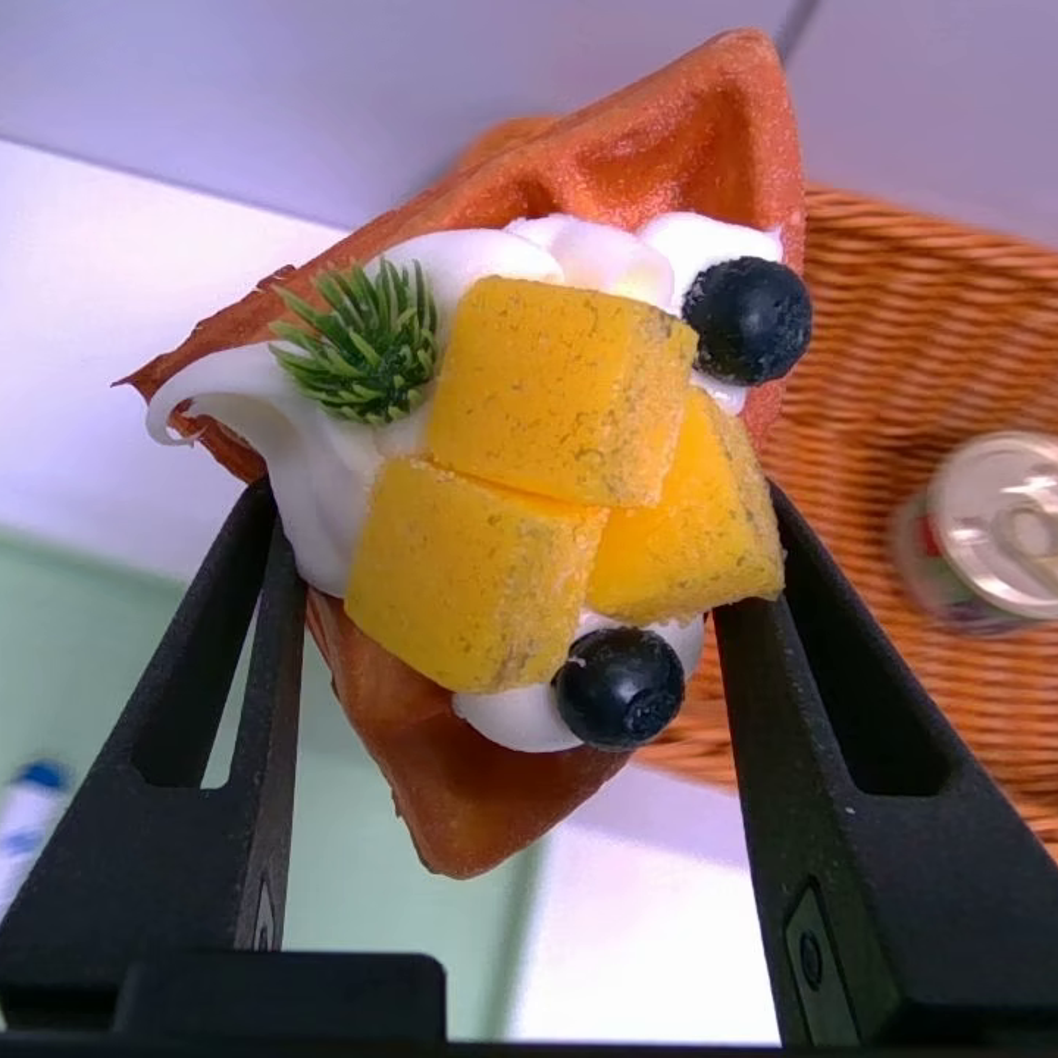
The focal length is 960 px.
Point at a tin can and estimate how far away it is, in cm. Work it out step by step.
Location: (1014, 526)
Edges: (990, 435), (1030, 625)
Apparent size = sqrt((1030 - 990)**2 + (625 - 435)**2) = 194 px
Real size ~ 6.3 cm
Depth = focal length * real size / apparent size = 960 * 6.3 / 194 = 31.2 cm
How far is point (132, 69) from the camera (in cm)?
33.9
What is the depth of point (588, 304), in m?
0.09
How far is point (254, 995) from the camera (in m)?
0.07
